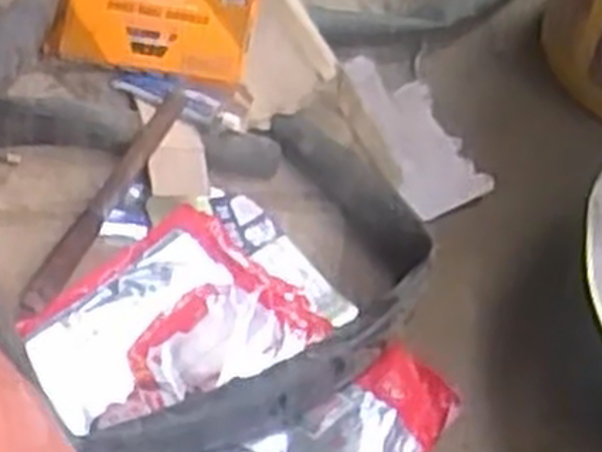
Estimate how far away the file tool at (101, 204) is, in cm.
71.7
